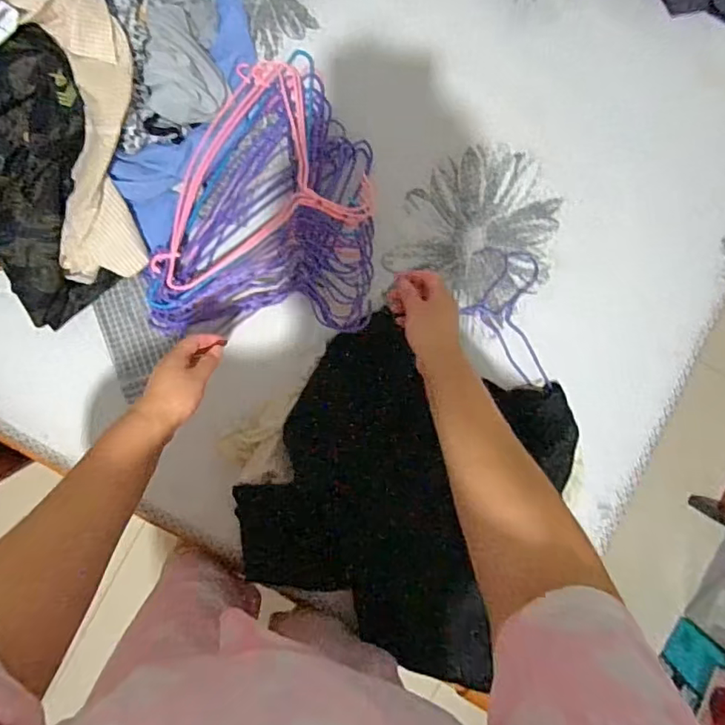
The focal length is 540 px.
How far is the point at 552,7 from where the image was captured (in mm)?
806

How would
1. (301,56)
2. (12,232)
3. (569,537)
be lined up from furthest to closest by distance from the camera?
(301,56), (12,232), (569,537)

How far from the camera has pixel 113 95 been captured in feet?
1.882

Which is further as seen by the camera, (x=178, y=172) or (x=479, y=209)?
(x=479, y=209)

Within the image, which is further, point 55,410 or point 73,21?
point 55,410

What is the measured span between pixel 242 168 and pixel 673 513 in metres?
1.296

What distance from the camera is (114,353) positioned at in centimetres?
77.9

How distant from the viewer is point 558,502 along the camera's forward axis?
0.460 metres

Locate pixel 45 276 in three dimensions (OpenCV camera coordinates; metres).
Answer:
(-0.444, -0.126, 0.698)

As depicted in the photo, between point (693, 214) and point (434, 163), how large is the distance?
16.29 inches

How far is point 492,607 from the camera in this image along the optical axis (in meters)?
0.468

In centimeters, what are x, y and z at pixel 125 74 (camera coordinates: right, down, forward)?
(-28.8, -35.2, 57.2)

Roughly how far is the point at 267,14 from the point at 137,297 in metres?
0.478

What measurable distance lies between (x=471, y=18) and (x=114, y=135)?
600mm

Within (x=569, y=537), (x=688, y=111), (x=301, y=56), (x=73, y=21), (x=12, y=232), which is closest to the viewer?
(x=569, y=537)

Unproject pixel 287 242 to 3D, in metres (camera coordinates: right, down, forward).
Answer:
(-0.111, -0.183, 0.751)

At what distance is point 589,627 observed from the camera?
1.236ft

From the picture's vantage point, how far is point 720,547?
1345 millimetres

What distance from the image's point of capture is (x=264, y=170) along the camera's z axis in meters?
0.765

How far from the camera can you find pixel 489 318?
0.826 meters

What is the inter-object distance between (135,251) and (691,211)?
0.844 meters

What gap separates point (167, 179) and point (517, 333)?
21.98 inches
